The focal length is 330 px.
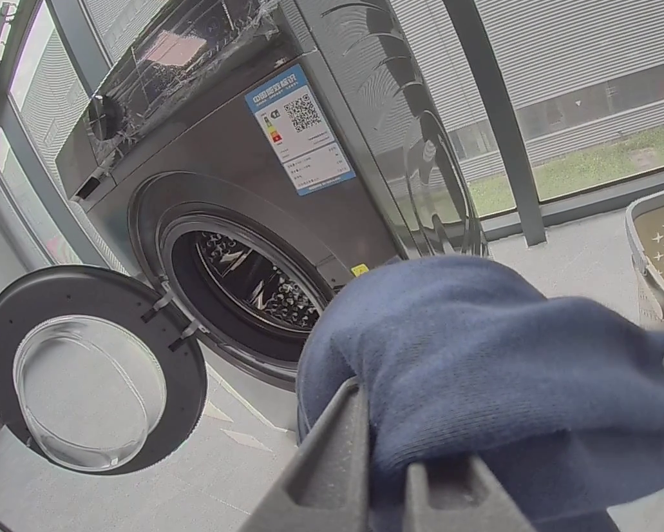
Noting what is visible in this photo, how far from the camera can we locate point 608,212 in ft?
2.725

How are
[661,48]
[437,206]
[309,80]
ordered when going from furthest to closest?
[661,48], [437,206], [309,80]

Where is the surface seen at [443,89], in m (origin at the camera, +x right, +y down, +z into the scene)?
(0.323, -0.512, 0.855)

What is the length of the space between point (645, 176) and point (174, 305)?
1361 millimetres

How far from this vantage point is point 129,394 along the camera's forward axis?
0.549m

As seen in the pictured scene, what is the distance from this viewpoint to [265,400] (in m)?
0.774

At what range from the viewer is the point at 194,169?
36.3cm

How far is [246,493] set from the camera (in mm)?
780

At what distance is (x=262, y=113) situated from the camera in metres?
0.279

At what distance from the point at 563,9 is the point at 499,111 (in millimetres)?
371

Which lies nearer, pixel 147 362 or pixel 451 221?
pixel 451 221

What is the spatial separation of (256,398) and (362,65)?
74.7 centimetres

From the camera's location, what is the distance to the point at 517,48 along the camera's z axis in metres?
0.721

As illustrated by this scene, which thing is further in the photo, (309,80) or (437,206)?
(437,206)

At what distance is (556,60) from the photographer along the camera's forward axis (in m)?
0.697

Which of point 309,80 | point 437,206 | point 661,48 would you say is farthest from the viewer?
point 661,48

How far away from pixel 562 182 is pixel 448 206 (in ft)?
2.482

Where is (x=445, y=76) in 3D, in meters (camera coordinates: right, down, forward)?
(0.323, -0.541, 0.824)

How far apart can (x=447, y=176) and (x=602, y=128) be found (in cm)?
73.1

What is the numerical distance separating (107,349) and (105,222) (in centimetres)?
22.1

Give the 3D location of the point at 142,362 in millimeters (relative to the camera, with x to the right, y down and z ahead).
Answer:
(-352, 186, 590)

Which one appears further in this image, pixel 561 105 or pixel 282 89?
pixel 561 105

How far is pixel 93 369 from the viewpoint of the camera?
0.531 metres
